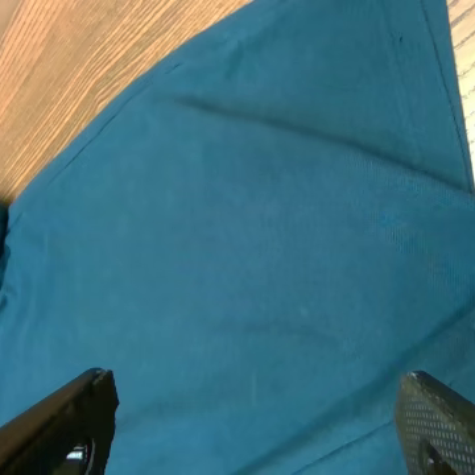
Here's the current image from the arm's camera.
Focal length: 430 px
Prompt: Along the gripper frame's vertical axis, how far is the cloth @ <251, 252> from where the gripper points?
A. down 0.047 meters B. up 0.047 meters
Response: A.

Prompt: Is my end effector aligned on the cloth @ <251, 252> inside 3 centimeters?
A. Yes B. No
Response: B.

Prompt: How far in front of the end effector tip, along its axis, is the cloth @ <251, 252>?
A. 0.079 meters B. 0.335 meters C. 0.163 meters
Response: C.

